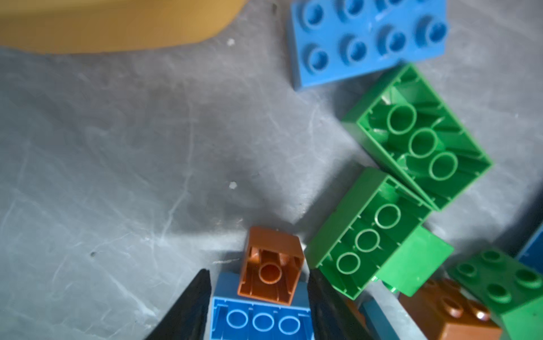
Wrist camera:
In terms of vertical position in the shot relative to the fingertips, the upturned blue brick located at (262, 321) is further down.
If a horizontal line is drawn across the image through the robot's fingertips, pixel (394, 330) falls below it.
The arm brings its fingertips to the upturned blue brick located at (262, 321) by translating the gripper 1 millimeter to the right, 42 millimeters down and 5 millimeters forward.
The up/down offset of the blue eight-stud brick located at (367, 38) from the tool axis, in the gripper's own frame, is 99 millimeters up.
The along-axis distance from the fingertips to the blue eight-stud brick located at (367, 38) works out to 35 millimeters.
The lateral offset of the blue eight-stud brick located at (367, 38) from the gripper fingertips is 47 millimeters to the right.
